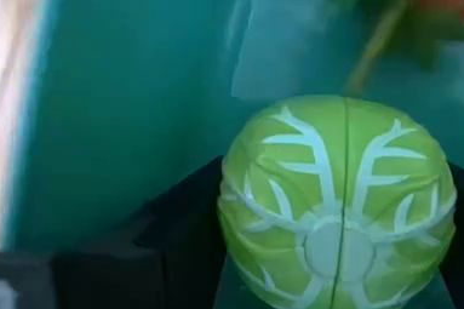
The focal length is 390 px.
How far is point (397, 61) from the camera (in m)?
0.114
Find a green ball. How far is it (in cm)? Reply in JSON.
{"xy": [336, 210], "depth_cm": 7.2}
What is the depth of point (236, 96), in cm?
12.2
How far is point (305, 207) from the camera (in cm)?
7.2
